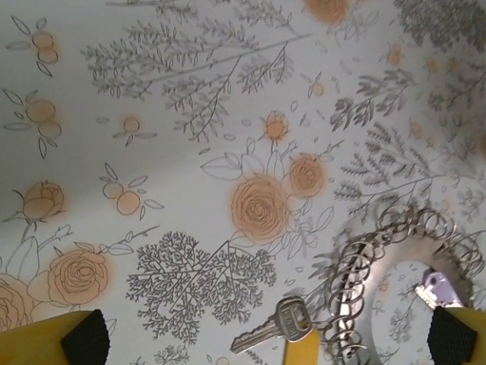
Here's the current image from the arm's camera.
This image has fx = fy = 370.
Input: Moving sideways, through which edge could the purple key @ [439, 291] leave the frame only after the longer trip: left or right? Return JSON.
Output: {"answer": "left"}
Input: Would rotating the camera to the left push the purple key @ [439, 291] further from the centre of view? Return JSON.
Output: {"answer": "yes"}
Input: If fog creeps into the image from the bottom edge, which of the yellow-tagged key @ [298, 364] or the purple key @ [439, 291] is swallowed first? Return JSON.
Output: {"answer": "the yellow-tagged key"}
